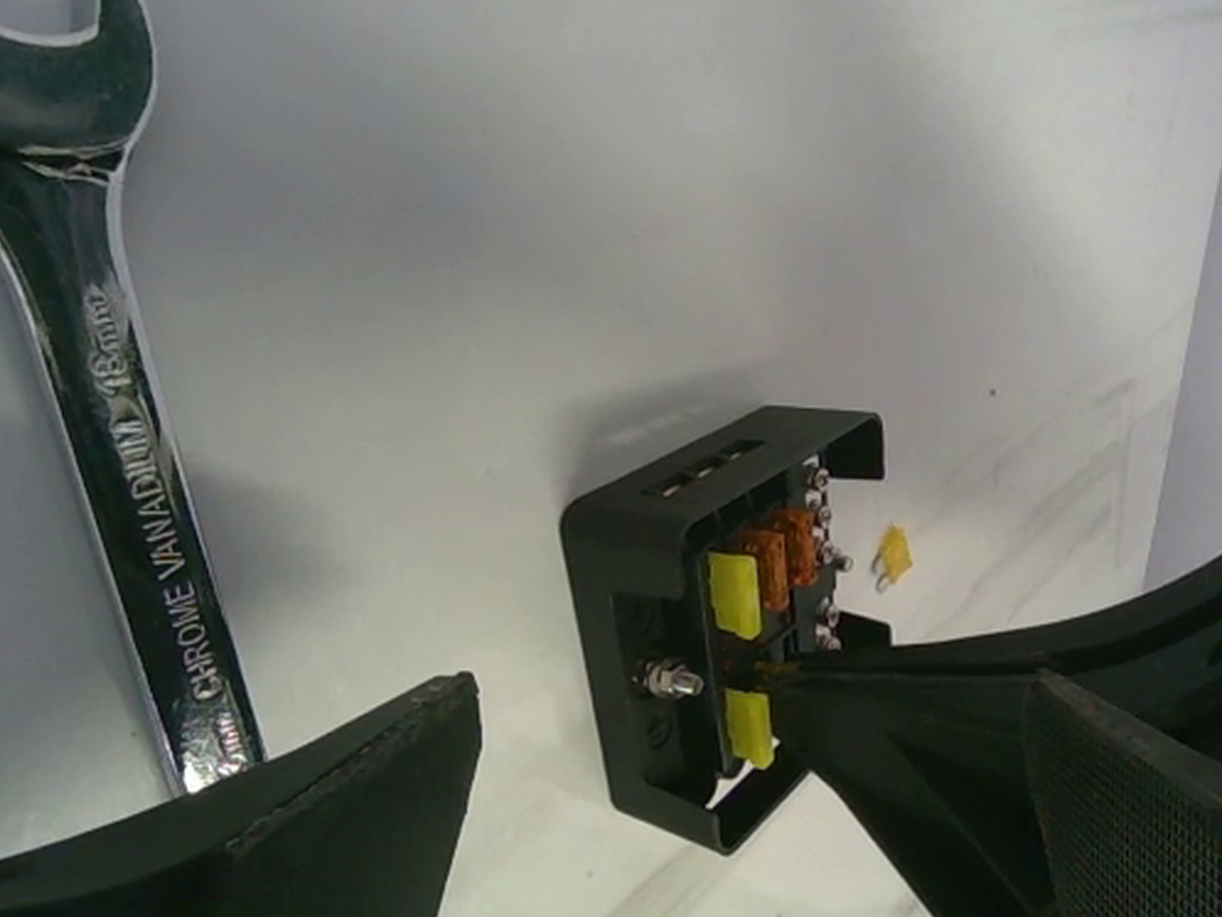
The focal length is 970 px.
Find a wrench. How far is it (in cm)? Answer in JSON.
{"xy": [52, 104], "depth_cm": 11.8}
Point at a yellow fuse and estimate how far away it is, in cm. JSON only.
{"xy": [736, 591], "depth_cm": 21.6}
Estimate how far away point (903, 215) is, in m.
0.312
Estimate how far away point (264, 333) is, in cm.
14.8
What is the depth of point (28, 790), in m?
0.131
